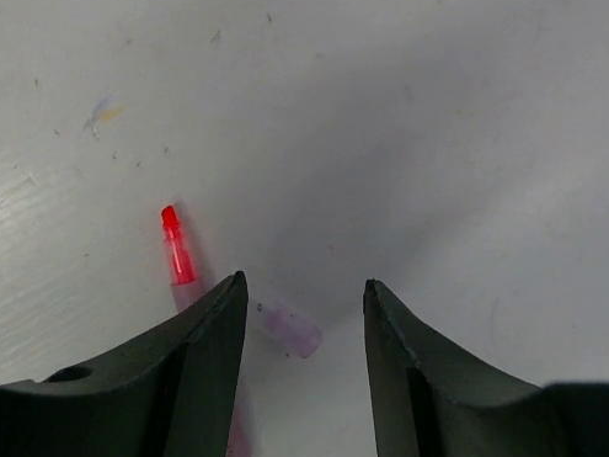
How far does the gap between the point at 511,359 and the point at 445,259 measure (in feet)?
0.193

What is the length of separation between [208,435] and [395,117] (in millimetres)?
131

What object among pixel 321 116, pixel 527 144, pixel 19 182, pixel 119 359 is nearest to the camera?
pixel 119 359

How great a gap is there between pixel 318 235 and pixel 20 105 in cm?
10.5

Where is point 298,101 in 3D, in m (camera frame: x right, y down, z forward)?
(-0.002, -0.045, 0.173)

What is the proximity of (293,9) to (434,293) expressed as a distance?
0.400ft

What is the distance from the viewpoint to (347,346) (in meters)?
0.188

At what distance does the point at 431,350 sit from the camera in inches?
3.51

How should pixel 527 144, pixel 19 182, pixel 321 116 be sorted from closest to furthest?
pixel 19 182
pixel 321 116
pixel 527 144

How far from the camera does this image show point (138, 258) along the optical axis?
0.537 feet

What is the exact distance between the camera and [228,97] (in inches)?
6.55

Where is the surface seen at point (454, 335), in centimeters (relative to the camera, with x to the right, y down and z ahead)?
(6.4, 4.5, 20.1)

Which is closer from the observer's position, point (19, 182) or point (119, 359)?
point (119, 359)

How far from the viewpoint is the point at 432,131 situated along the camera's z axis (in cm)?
18.9

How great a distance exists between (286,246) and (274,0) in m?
0.086

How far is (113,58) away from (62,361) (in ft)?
0.328

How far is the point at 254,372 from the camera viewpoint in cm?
17.9

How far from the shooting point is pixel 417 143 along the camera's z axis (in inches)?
7.39

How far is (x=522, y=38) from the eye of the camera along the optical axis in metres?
0.196

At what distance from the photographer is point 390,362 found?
0.092 metres

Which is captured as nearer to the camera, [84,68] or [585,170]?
[84,68]

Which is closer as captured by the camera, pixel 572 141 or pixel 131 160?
pixel 131 160

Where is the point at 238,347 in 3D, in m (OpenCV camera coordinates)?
(-0.018, 0.033, 0.133)
